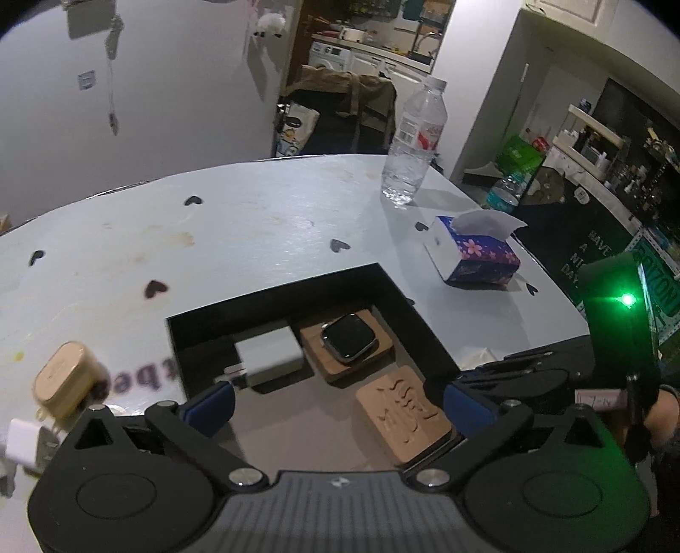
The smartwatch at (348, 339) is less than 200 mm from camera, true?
no
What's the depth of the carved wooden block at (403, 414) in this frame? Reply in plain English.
Looking through the camera, the carved wooden block at (403, 414) is about 256 mm away.
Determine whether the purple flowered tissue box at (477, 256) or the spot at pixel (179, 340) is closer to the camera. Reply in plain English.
Comparing the purple flowered tissue box at (477, 256) with the spot at pixel (179, 340), the nearer to the camera is the spot at pixel (179, 340).
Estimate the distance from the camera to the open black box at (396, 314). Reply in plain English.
The z-distance from the camera to the open black box at (396, 314) is 293 mm.
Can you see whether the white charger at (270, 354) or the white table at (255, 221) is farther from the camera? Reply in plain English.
For the white charger at (270, 354) versus the white table at (255, 221), the deeper object is the white table.
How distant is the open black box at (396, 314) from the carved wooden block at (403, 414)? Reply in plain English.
Straight-line distance, the carved wooden block at (403, 414) to the open black box at (396, 314): 92 mm.
